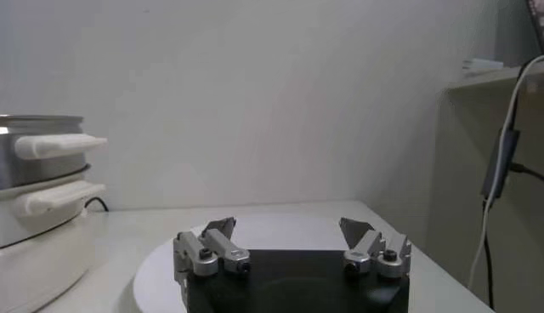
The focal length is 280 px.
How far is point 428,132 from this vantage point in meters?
0.72

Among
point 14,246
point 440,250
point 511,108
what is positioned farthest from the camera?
point 440,250

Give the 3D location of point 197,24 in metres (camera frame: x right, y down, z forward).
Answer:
(-0.178, -0.306, 0.637)

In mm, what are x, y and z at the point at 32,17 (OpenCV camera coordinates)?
(-539, -312, 616)

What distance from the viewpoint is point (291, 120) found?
685 mm

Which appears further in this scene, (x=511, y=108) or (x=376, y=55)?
(x=376, y=55)

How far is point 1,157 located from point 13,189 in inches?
1.29

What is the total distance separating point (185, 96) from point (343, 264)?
60.3 cm

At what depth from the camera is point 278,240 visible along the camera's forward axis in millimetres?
484

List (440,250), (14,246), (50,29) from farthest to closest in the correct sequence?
1. (440,250)
2. (50,29)
3. (14,246)

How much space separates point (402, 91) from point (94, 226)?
774mm

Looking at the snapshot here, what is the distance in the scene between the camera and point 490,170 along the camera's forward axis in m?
0.51

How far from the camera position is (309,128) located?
69.1 cm

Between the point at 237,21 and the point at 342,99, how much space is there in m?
0.31

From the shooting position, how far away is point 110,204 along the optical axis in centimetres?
68.1

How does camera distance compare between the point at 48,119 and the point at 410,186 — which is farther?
the point at 410,186

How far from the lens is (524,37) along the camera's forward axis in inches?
27.74

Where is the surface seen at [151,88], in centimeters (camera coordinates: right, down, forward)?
(-29.1, -16.4, 65.2)

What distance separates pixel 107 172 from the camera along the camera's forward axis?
67.1cm

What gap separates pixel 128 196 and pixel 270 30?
52.6cm

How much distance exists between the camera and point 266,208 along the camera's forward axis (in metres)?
0.68

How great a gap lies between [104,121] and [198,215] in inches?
12.56

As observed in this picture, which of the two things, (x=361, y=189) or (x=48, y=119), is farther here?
(x=361, y=189)
